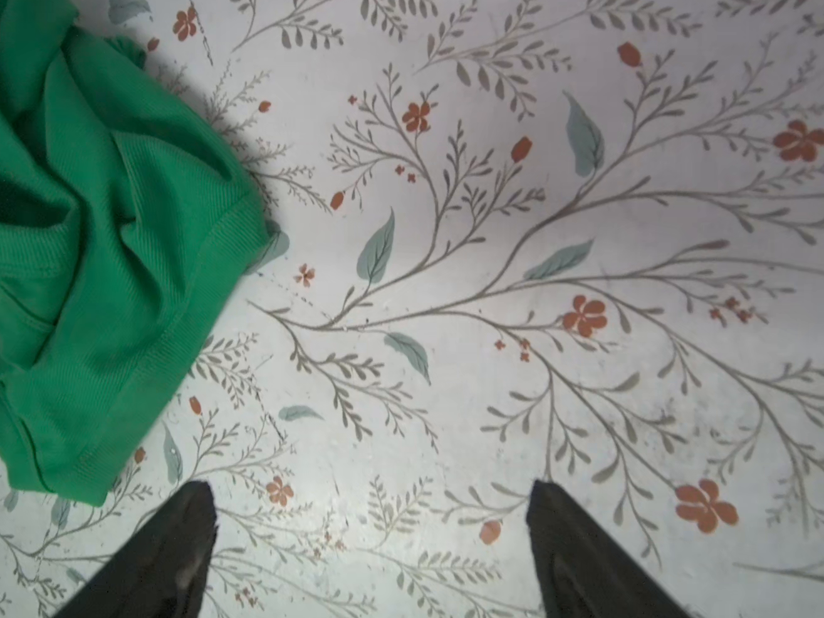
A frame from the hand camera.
the green cloth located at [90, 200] fingertip range	7.7 in
